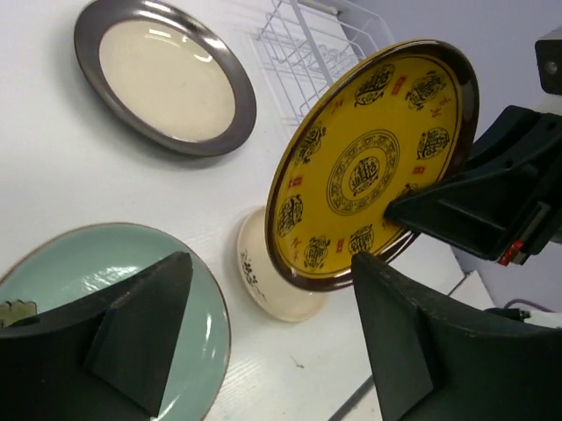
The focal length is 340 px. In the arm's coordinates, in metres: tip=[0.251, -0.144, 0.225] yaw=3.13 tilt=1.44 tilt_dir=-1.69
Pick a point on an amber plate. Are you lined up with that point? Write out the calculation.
Amber plate: at (373, 163)
Where the gripper would land if it went straight down: (131, 331)
Gap right in the image ~ 0.061 m
Gap up in the image ~ 0.067 m
Image right, in the arm's axes = (cos(yaw), sin(yaw)) = (cos(3.13), sin(3.13)) = (-1.000, 0.012)
Image up, in the arm's axes = (-sin(yaw), cos(yaw)) = (-0.012, -1.000)
Move = gap right * image right + gap up * image up = 0.061 * (-1.000, 0.012) + 0.067 * (-0.012, -1.000) = (-0.062, -0.066) m
Target = tip + move = (0.251, -0.144) + (-0.062, -0.066) = (0.189, -0.210) m
Distance to move = sqrt((-0.062)**2 + (-0.066)**2) = 0.091 m
Lined up (within 0.02 m)? 0.091 >= 0.02, so no
